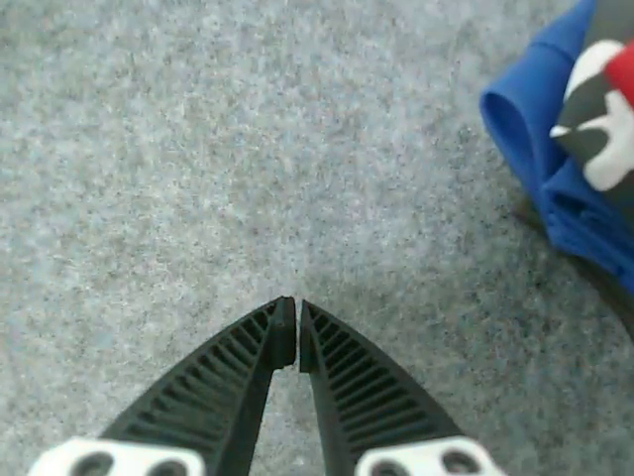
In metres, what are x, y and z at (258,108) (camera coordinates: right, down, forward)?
(-0.022, -0.042, 0.145)

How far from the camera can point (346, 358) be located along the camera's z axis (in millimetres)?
105

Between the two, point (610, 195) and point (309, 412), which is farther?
point (309, 412)

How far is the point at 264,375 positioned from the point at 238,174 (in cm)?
6.5

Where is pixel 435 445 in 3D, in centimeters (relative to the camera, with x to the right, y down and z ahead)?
(1.8, 3.5, 7.6)

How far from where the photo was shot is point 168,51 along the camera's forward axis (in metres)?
0.15

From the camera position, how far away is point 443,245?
13.8 cm

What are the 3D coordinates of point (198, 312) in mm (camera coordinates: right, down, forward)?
(-40, 23, 140)

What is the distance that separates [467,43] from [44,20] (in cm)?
14.2

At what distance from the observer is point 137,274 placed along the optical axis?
142mm

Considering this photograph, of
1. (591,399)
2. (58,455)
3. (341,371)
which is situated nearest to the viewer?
(58,455)

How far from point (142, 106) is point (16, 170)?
0.151ft

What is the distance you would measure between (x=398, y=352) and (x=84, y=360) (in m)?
0.10

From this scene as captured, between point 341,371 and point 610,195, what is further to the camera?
point 341,371

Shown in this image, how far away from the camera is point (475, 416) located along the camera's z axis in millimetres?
131

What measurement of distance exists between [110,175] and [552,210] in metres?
0.13

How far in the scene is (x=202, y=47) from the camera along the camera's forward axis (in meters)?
0.15

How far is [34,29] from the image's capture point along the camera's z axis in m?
0.15

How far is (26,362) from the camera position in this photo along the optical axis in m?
0.14

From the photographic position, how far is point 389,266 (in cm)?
13.8

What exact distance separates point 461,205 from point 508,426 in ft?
0.22

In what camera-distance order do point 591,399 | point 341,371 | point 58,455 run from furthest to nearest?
point 591,399 → point 341,371 → point 58,455
